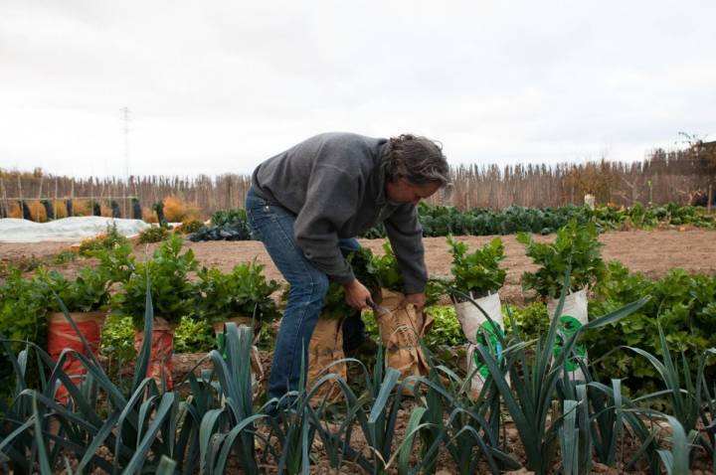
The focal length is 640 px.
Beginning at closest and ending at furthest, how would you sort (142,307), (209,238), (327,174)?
(327,174)
(142,307)
(209,238)

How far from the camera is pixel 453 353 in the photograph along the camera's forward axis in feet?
11.3

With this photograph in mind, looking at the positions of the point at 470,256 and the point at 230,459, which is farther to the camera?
the point at 470,256

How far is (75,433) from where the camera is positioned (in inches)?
67.8

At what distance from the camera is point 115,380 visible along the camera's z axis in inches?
131

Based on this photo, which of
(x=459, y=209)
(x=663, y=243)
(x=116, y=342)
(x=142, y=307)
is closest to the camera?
(x=142, y=307)

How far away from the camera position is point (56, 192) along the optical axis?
72.1ft

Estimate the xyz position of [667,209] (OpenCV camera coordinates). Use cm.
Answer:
(740, -68, 1520)

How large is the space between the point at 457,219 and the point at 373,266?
395 inches

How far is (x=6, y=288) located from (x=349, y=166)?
1.92 m

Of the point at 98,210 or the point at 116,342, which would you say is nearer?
the point at 116,342

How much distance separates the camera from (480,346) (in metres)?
1.74

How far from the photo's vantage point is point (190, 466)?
64.9 inches

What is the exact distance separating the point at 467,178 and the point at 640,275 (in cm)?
1738

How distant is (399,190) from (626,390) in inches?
51.1

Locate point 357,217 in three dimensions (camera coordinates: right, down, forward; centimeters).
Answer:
(0, -9, 290)

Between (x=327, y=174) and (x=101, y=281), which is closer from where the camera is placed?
(x=327, y=174)

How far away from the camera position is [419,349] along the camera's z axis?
3.09 metres

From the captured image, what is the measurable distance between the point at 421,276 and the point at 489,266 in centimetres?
34

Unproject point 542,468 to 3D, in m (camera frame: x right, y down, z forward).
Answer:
(0.52, 0.65, 1.79)

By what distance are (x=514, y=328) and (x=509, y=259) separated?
6.49 meters

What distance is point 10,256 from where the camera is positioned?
34.0 feet

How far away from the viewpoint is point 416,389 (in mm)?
1718
